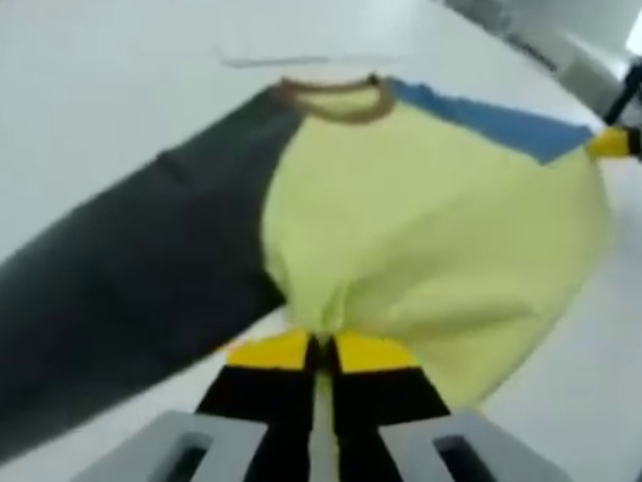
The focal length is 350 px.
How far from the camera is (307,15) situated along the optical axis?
1.609 feet

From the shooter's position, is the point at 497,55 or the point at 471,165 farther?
the point at 497,55

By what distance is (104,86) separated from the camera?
0.916 feet

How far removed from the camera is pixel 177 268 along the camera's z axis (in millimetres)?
196

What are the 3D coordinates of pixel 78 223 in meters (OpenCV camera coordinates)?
(-0.160, -0.005, 0.192)

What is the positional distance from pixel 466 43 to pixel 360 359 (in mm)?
728

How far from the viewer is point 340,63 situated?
40.0cm

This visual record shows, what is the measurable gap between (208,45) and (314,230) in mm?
296

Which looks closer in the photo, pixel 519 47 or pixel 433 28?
pixel 433 28

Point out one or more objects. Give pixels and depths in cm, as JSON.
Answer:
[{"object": "brown collar", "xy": [335, 98], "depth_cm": 33.4}, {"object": "dark grey sleeve", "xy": [91, 292], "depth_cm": 17.1}, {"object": "white table", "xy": [25, 94], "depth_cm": 24.7}]

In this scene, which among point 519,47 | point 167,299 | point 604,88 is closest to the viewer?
point 167,299

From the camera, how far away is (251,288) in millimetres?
201

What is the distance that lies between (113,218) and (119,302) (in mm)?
62

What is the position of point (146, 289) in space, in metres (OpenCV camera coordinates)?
(-0.099, 0.031, 0.183)

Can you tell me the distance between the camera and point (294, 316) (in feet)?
0.630

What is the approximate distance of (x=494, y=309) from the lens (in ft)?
0.673

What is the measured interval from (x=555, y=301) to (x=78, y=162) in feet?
1.283

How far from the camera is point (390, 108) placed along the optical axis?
348mm
